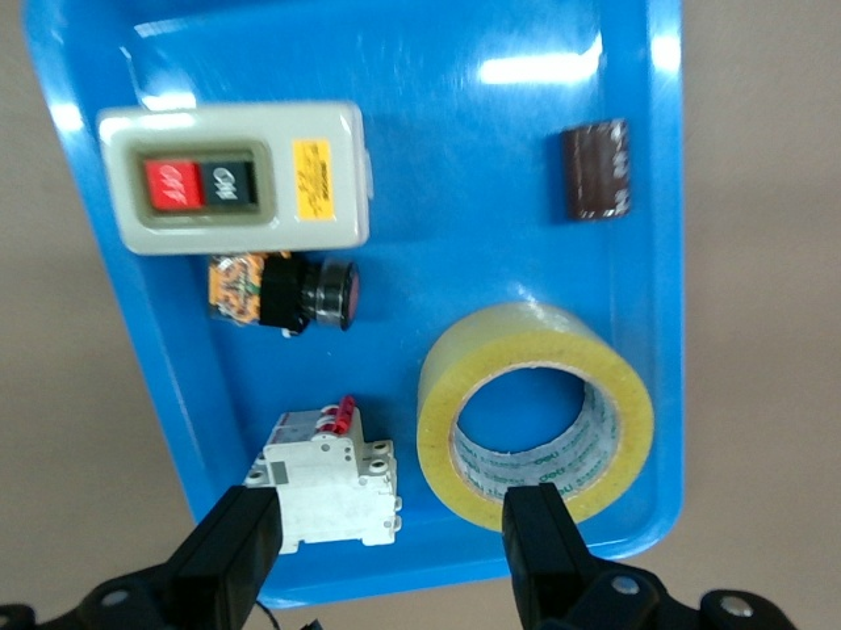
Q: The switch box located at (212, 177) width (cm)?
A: I'd put it at 5.5 cm.
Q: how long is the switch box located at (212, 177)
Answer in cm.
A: close to 10.0 cm
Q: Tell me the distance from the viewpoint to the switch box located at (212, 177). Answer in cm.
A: About 19.4 cm.
